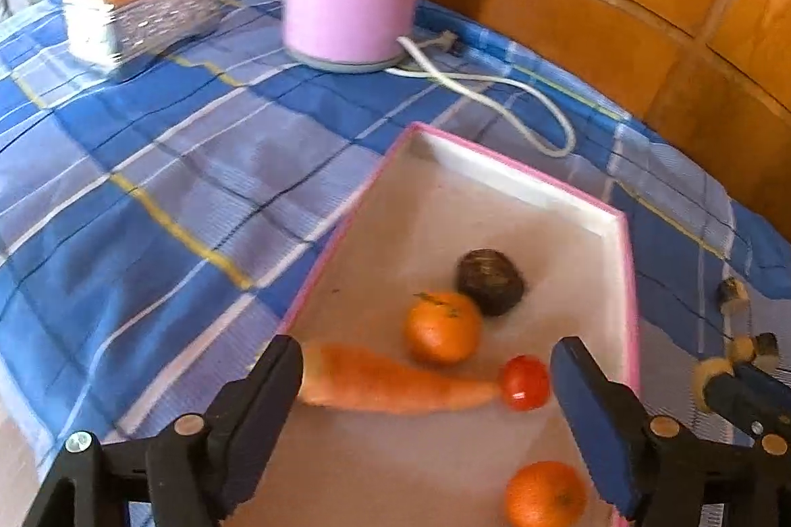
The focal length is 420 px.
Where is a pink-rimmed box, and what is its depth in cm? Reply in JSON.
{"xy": [381, 513], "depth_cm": 15.8}
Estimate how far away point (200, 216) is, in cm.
24.4
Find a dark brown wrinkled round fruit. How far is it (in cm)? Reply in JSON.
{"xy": [486, 275], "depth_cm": 24.2}
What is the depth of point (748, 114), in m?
0.409
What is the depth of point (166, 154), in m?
0.275
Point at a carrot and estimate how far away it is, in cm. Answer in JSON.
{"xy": [351, 378], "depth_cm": 16.3}
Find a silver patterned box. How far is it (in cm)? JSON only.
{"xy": [123, 22], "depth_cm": 29.0}
